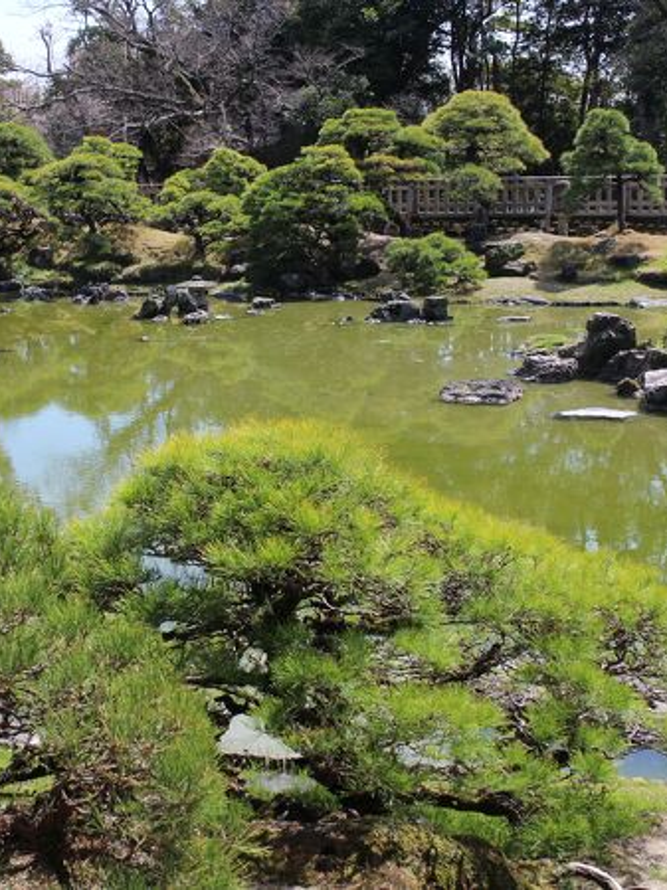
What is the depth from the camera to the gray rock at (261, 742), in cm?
365.6
